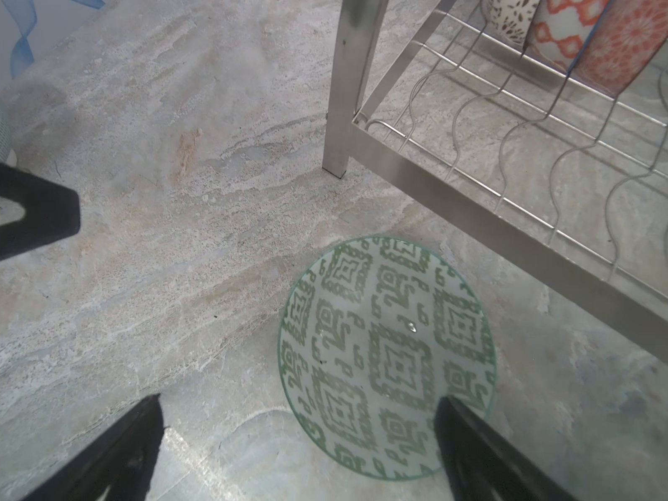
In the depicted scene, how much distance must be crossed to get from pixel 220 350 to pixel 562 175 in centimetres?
31.7

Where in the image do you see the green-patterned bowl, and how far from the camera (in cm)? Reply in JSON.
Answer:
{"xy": [387, 360], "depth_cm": 21.1}

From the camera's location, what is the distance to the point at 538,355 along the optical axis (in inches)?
8.80

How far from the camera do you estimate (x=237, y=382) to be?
0.195 m

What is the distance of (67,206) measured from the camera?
89 mm

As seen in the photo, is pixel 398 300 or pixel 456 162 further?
pixel 456 162

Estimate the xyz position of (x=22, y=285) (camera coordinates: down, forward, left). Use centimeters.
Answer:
(2.7, 19.5, 25.0)

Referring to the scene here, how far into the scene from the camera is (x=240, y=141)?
25.1 cm

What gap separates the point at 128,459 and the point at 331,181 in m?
0.218

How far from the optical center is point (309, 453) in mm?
188

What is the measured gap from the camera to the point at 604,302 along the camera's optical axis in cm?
17.8

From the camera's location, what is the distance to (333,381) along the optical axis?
0.663 feet

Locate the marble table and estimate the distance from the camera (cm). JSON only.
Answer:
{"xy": [180, 218], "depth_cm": 22.4}

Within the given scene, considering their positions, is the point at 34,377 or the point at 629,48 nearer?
the point at 34,377

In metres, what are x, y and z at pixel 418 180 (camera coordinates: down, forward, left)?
(-0.042, 0.187, -0.052)

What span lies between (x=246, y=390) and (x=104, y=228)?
0.568 feet

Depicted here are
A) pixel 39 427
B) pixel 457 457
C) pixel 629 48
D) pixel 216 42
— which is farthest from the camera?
pixel 216 42

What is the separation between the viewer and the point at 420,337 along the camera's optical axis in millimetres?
217

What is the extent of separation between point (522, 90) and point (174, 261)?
35.4 centimetres
